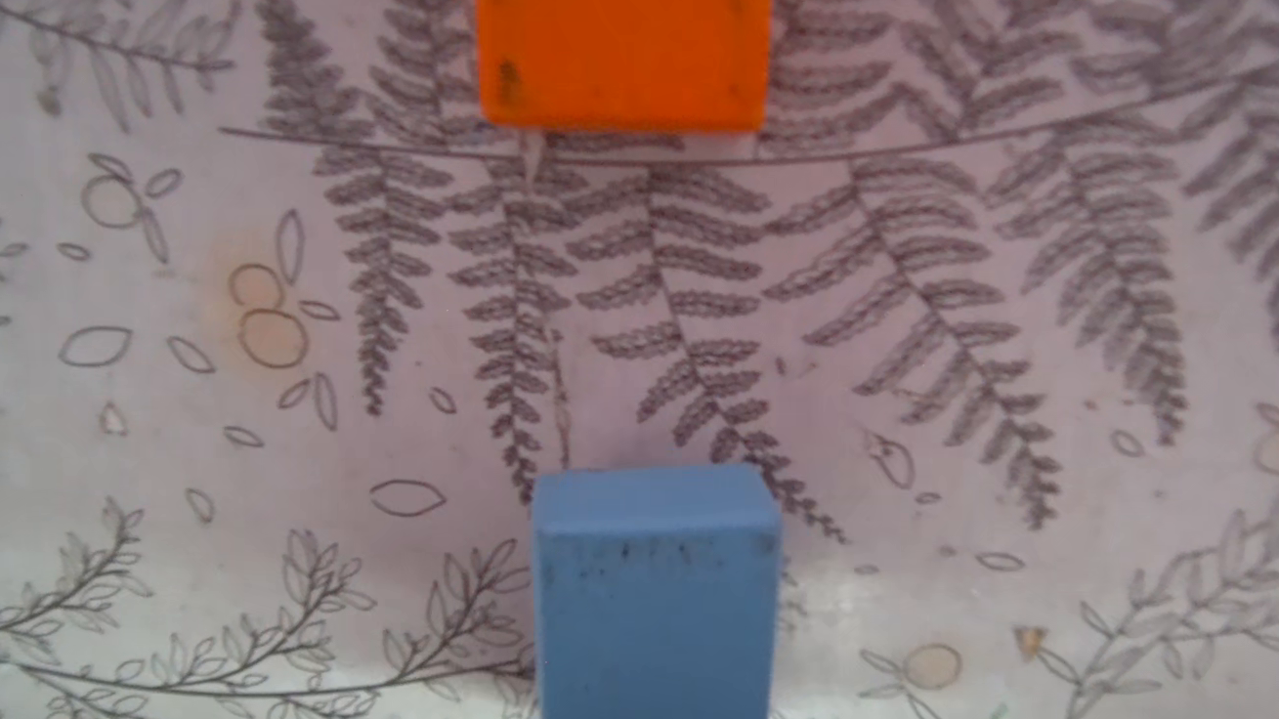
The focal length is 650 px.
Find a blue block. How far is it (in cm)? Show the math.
Pixel: (653, 545)
Endpoints: (540, 703), (767, 703)
Size in the image = 767 - 540 = 227 px
Real size ~ 2.7 cm
Distance = focal length * real size / size in the image = 650 * 2.7 / 227 = 7.7 cm
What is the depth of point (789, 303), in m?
0.083
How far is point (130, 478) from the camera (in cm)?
9.2
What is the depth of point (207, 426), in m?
0.089
